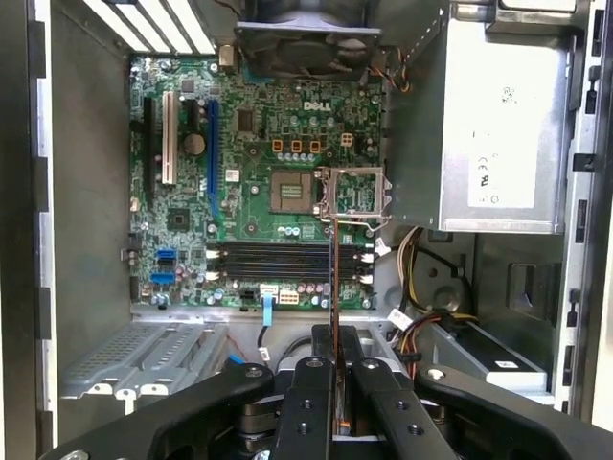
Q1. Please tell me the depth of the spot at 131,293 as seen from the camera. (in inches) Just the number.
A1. 14.8

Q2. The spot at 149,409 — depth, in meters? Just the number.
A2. 0.090

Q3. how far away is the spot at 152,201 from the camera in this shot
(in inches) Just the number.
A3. 14.5

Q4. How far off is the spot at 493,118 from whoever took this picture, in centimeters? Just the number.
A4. 23.4

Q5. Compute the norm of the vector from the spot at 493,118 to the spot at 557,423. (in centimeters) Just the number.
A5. 19.9

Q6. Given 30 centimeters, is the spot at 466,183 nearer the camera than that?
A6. yes

